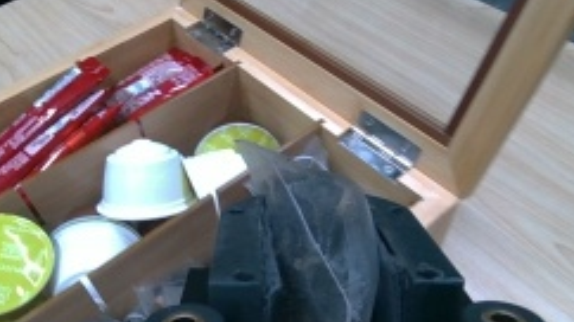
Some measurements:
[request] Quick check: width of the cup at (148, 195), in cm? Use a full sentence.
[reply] Side to side, the width of the cup at (148, 195) is about 4.2 centimetres.
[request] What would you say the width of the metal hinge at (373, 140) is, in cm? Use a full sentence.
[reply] From the image, the width of the metal hinge at (373, 140) is estimated at 2.0 centimetres.
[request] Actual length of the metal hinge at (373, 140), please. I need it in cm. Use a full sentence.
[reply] Along its longest axis, the metal hinge at (373, 140) measures 3.6 centimetres.
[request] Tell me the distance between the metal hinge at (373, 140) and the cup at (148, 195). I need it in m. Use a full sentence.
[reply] Between the metal hinge at (373, 140) and the cup at (148, 195), the distance is 0.116 metres.
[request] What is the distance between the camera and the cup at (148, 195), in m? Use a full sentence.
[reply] Seen from the camera, the cup at (148, 195) lies at a depth of 0.256 metres.
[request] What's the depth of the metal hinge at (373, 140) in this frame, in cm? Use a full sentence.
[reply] From the lens, the metal hinge at (373, 140) is about 25.9 centimetres away.
